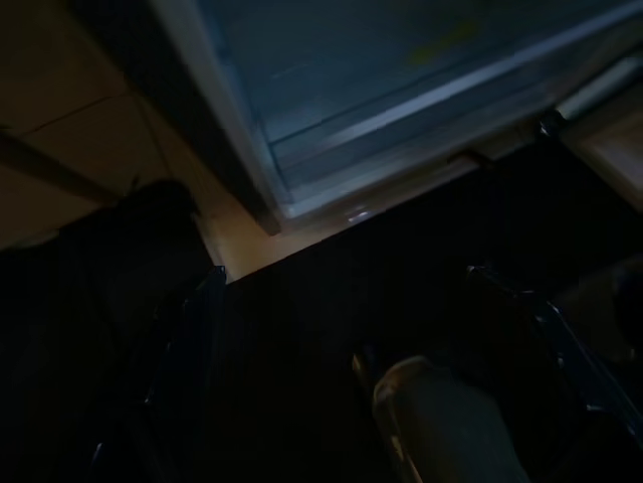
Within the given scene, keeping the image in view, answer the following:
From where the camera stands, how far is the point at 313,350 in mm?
622

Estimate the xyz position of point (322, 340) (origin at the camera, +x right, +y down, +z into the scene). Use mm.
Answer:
(3, 160, 625)

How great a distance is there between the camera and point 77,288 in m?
0.621

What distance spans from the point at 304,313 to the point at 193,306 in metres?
0.559

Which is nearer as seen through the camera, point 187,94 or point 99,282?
point 187,94

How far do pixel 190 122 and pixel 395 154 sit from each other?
43.0cm

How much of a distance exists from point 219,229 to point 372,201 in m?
0.248

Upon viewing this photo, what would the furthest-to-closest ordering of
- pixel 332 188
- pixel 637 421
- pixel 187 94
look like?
1. pixel 332 188
2. pixel 187 94
3. pixel 637 421

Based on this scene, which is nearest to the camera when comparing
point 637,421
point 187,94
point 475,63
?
point 637,421

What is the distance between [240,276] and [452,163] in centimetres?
38.9

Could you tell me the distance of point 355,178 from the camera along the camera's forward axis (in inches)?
22.86

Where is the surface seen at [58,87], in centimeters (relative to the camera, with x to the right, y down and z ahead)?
(-46.6, -26.4, 73.1)

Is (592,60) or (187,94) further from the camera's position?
(592,60)

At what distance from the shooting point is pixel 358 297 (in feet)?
2.089

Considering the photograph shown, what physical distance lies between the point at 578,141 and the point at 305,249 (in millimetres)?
452

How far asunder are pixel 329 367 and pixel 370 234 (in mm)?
214

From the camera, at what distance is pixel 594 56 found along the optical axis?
53.1 cm

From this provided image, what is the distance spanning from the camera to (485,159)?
0.671 m

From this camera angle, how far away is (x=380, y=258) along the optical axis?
64.7 cm

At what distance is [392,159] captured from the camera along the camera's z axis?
0.579 m

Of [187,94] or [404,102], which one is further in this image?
[404,102]

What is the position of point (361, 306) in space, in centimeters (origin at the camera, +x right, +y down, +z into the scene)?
(6.3, 10.9, 63.4)

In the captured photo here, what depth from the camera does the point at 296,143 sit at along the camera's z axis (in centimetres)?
41.6
